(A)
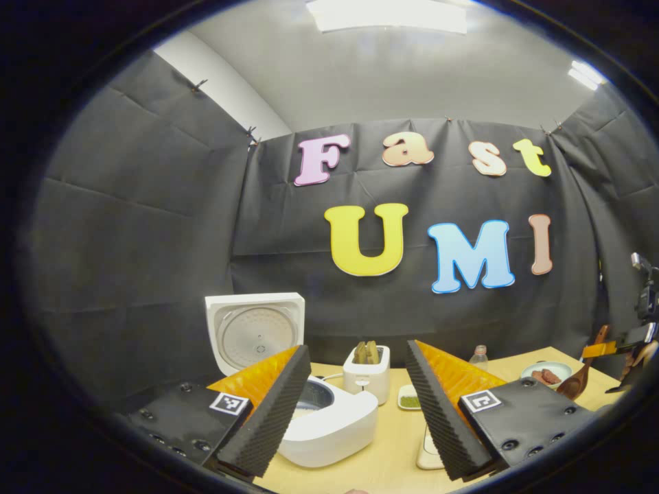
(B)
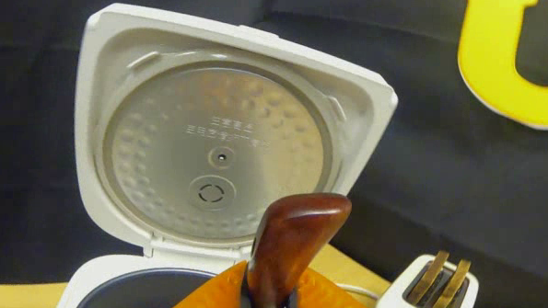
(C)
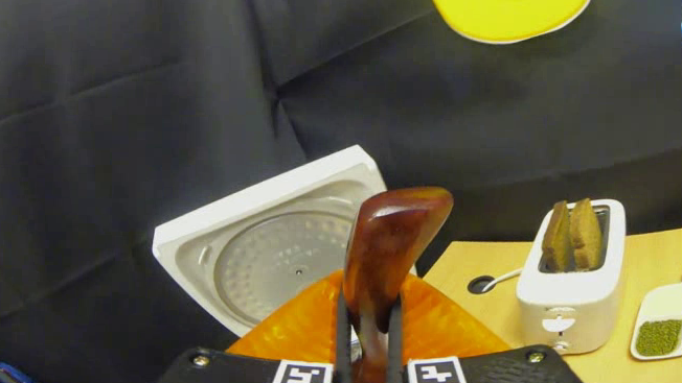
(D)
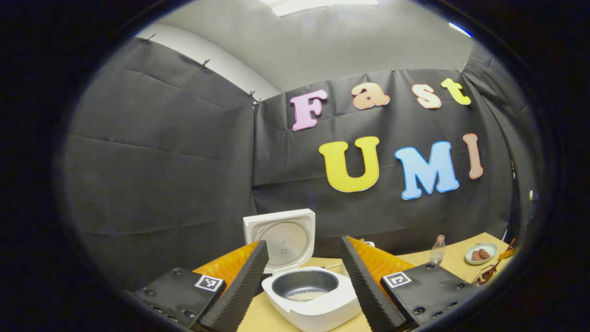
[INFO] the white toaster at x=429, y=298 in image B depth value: 30.4 centimetres
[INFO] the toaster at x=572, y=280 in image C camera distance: 31.4 centimetres
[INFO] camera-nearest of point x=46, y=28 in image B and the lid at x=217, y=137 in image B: The lid at x=217, y=137 in image B
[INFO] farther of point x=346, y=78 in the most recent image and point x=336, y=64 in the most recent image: Point x=336, y=64 in the most recent image
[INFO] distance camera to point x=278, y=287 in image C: 36.8 centimetres
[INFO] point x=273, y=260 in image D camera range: 44.9 centimetres
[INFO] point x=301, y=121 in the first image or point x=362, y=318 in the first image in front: Point x=362, y=318 in the first image
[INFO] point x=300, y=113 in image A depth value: 253.8 centimetres
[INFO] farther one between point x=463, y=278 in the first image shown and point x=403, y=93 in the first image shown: Point x=403, y=93 in the first image shown
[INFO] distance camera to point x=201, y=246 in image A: 90.2 centimetres
